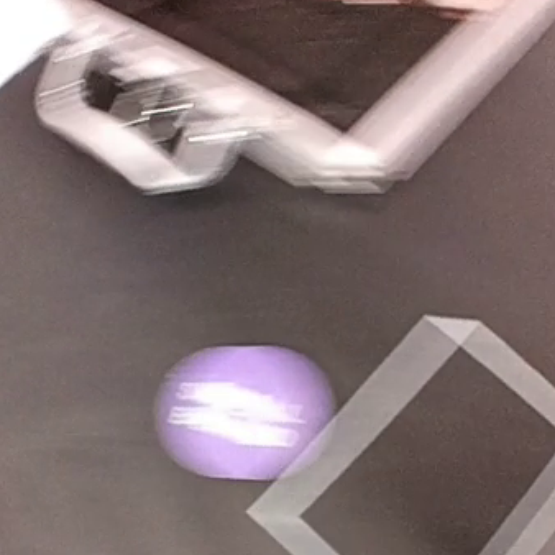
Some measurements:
**Question:** For this image, determine the depth of the purple disc.
**Answer:** From the viewpoint of this photo, the purple disc is 192 millimeters away.

**Question:** Would the purple disc go between two walls 100 millimeters apart?
**Answer:** yes

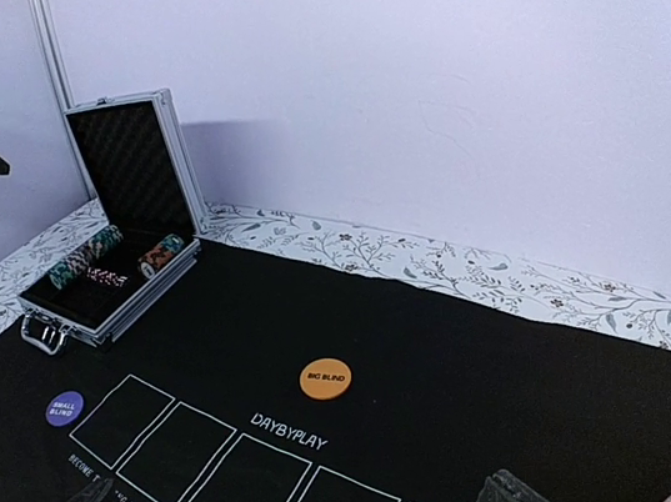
**Question:** For this image, determine the depth of the case handle.
**Answer:** From the viewpoint of this photo, the case handle is 472 millimeters away.

**Question:** Would the orange disc at pixel x=325, y=377 go between two walls 71 millimeters apart?
**Answer:** yes

